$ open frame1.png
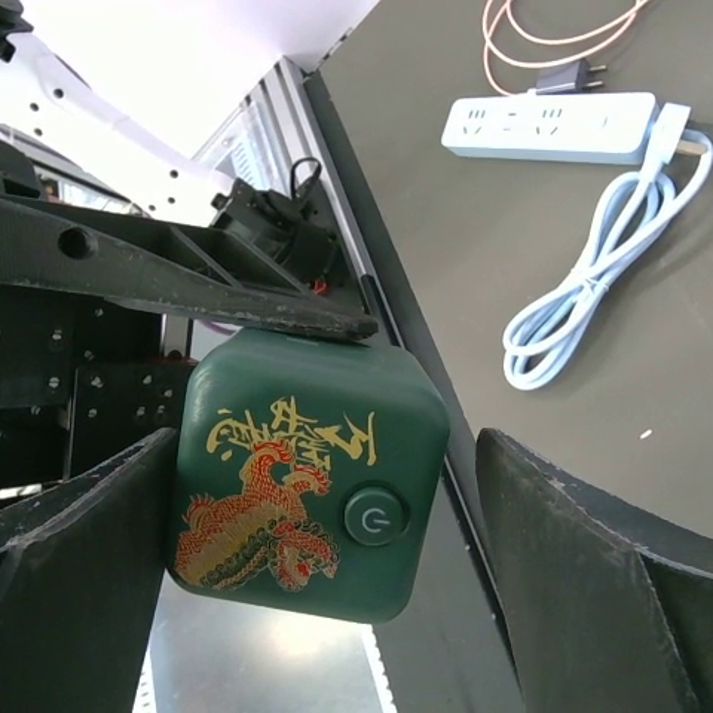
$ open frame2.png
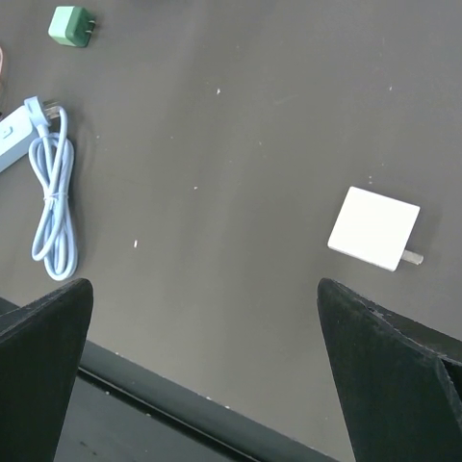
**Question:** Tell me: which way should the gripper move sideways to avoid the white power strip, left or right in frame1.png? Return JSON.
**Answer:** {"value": "left"}

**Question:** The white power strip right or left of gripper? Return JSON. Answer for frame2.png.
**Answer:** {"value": "left"}

